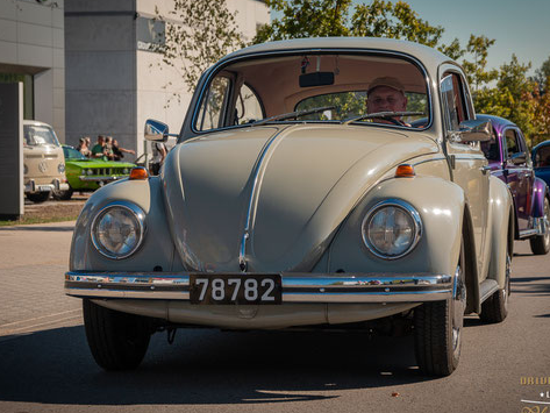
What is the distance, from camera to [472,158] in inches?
264

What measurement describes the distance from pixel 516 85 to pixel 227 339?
116 feet

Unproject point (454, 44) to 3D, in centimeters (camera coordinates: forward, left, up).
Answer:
(2965, -539, 487)

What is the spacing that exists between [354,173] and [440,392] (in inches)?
47.6

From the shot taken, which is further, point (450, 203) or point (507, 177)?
point (507, 177)

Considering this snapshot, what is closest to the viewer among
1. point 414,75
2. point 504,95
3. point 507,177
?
point 414,75

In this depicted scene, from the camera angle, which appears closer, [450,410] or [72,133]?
[450,410]

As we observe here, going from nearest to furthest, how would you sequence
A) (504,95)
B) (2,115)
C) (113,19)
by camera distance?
(2,115)
(504,95)
(113,19)

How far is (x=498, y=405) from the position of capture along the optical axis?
4.79 metres

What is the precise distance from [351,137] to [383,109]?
1035 mm

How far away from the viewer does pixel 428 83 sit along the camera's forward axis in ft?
21.0

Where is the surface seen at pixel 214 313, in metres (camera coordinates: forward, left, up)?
(4.99, 0.31, -0.54)

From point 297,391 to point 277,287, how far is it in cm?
65

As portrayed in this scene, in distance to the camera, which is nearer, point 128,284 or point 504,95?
point 128,284

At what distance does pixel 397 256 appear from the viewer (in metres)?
4.83

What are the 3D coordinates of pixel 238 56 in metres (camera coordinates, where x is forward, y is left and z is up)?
(6.82, 0.25, 1.04)

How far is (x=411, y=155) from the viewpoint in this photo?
18.4ft

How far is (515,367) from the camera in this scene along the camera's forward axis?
5777 mm

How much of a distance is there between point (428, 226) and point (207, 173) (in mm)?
1251

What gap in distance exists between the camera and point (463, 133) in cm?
634

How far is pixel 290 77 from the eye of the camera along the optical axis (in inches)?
269

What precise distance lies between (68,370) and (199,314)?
1.13m

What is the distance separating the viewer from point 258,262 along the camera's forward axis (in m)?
4.93
